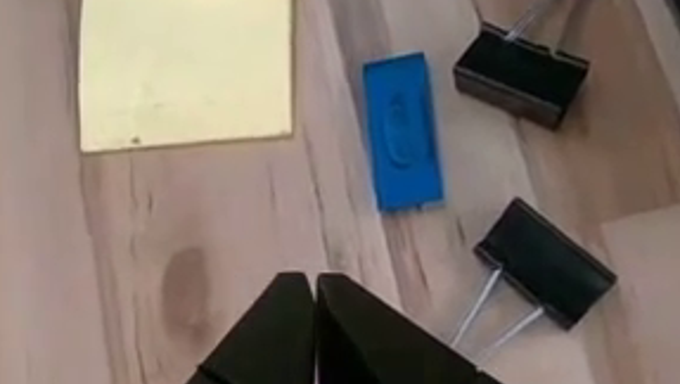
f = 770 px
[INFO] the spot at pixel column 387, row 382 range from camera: 0.072 m.
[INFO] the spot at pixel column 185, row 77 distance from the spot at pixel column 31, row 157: 0.065 m.
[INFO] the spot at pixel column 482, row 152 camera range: 0.231 m.
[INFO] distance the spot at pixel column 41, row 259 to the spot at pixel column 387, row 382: 0.210 m.
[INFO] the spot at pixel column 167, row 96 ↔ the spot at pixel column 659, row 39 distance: 0.152 m.
